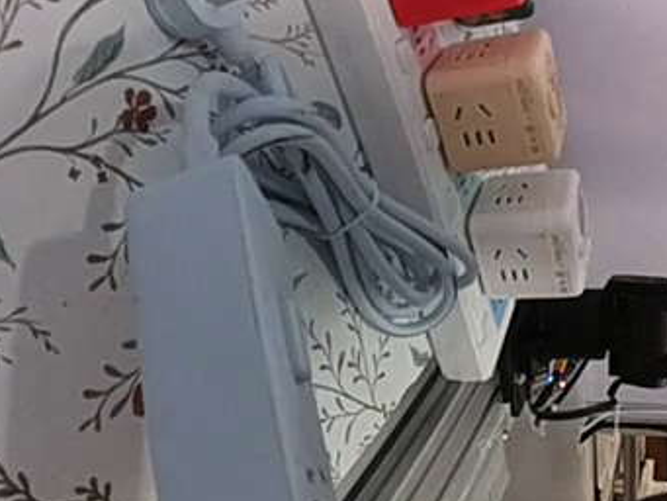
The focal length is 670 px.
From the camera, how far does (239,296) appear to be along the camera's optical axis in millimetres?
123

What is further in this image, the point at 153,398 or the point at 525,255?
the point at 525,255

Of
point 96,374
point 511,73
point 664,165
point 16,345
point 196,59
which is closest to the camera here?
point 16,345

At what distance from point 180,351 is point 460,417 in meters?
0.334

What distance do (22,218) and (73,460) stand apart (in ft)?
0.230

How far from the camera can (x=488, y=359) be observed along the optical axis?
15.16 inches

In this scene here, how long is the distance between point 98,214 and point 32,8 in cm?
6.4

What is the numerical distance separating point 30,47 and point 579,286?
0.295m

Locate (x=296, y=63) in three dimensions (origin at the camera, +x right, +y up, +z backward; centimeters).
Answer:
(-1.6, 8.1, -28.0)

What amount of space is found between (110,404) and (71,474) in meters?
0.025

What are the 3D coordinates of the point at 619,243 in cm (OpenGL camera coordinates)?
(33.4, 0.9, -73.4)

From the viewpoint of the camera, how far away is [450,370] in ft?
1.285

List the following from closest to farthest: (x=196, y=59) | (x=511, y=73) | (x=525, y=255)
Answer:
(x=196, y=59), (x=511, y=73), (x=525, y=255)

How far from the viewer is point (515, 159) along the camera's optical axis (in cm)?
32.0

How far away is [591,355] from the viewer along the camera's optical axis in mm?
530

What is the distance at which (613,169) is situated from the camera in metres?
0.697

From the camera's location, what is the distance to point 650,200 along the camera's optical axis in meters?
0.692

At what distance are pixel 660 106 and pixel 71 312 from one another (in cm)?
64.9

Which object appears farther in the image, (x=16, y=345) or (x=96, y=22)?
(x=96, y=22)

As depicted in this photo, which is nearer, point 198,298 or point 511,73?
point 198,298

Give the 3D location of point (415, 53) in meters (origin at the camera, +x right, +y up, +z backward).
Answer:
(0.040, 0.096, -0.315)

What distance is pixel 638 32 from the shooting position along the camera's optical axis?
0.620 meters

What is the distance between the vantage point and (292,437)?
115 mm
